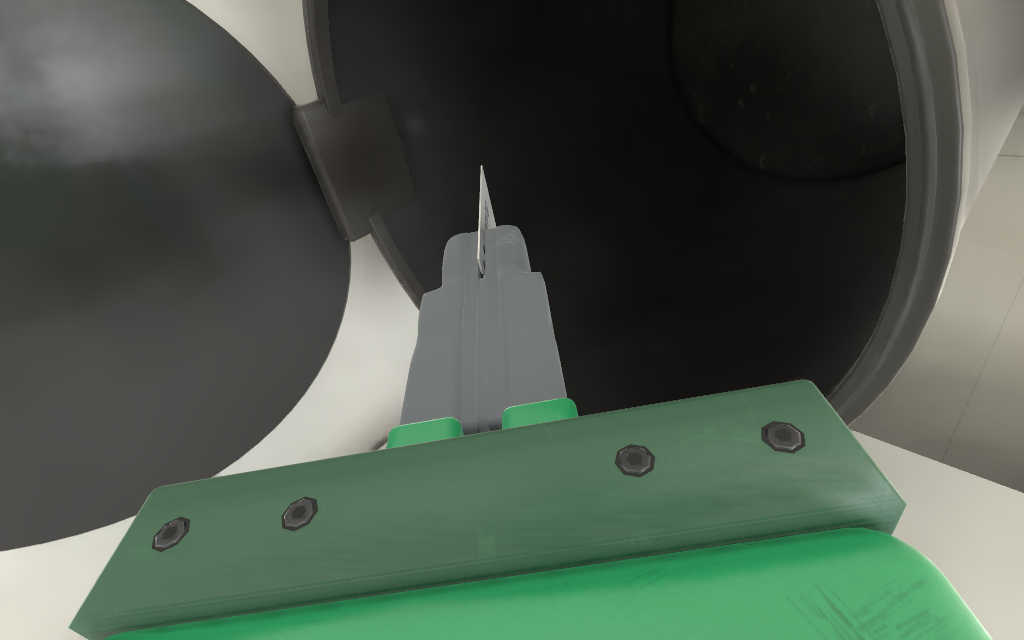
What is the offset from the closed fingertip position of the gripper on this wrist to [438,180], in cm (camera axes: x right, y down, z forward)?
(-3.7, -6.7, 14.1)

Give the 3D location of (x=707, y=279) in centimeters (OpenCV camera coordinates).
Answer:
(12.7, -2.6, 32.2)

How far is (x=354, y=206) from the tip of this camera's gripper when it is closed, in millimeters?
138

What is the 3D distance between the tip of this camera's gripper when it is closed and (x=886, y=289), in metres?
0.143

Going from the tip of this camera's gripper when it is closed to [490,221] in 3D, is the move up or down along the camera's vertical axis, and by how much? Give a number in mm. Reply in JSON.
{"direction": "up", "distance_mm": 19}

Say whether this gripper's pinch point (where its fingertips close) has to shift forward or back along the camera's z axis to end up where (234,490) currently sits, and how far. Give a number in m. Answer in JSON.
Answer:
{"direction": "back", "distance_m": 0.084}

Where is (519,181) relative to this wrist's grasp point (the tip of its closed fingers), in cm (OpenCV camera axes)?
(1.1, -7.7, 17.9)

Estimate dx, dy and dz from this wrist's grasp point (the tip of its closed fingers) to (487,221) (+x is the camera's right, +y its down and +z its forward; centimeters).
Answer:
(-0.2, -1.7, 1.0)

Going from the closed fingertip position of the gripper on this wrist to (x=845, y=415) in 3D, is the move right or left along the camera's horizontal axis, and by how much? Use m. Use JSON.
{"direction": "right", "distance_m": 0.094}

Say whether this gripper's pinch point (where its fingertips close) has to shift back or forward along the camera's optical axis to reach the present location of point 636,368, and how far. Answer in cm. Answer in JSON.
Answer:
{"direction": "forward", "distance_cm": 11.5}

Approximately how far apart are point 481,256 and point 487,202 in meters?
0.051

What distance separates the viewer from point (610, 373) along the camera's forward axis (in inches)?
10.60

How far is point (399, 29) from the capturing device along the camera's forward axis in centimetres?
23.7

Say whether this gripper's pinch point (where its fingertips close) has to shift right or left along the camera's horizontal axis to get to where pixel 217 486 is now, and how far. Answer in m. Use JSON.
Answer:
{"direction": "left", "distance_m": 0.036}

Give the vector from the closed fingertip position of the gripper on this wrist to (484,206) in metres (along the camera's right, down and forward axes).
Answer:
(-0.003, -0.021, 0.009)

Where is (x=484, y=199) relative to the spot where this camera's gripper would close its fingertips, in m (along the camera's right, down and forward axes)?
(-0.003, -0.025, 0.013)

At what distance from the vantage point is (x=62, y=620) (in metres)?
0.309

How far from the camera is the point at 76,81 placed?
7.15 inches
